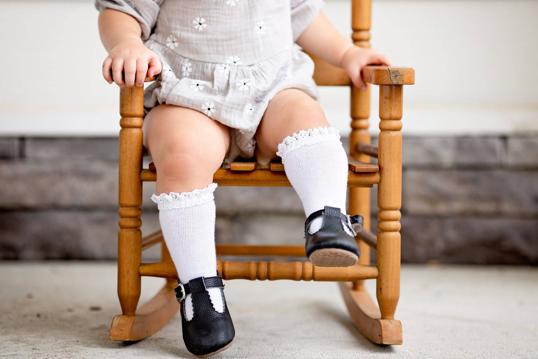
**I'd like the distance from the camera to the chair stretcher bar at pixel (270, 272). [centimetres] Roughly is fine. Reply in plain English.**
The range from the camera to the chair stretcher bar at pixel (270, 272) is 102 cm.

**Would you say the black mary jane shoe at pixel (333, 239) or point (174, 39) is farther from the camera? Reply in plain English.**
Between the black mary jane shoe at pixel (333, 239) and point (174, 39), the one lying at greater depth is point (174, 39).

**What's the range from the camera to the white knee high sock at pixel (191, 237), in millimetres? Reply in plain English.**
Seen from the camera, the white knee high sock at pixel (191, 237) lies at a depth of 955 mm.

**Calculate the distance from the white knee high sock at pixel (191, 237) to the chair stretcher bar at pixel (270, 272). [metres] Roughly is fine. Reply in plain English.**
The 3D distance between the white knee high sock at pixel (191, 237) and the chair stretcher bar at pixel (270, 272) comes to 0.13 m.

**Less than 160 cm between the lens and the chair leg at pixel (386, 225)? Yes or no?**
Yes

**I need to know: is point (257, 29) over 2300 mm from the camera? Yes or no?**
No

